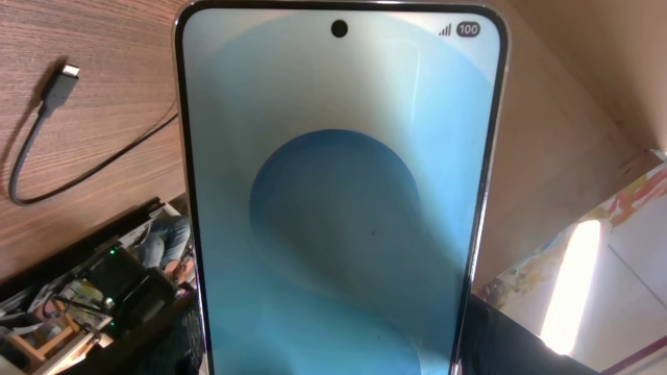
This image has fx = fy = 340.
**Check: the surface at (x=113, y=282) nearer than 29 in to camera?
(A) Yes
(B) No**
A

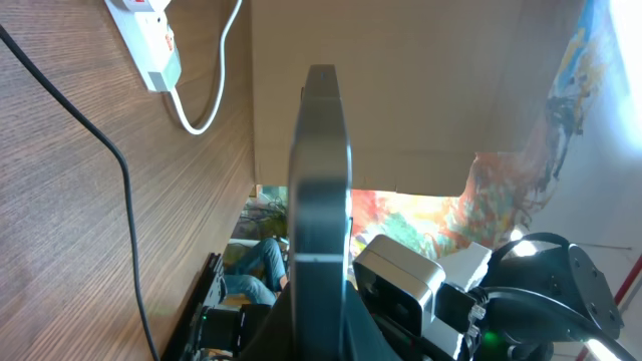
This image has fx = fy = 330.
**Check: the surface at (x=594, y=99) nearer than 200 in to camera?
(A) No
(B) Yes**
B

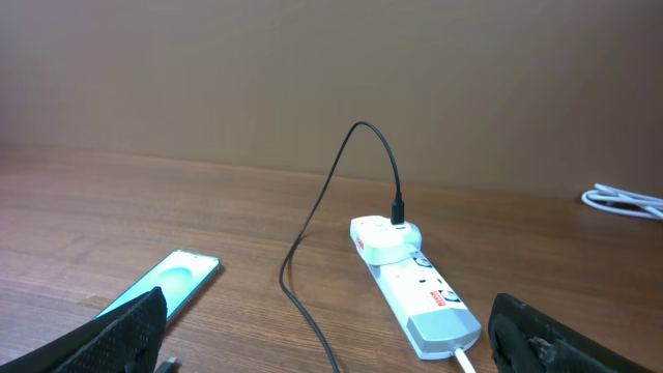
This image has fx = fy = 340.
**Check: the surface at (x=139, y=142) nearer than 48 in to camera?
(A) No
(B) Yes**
B

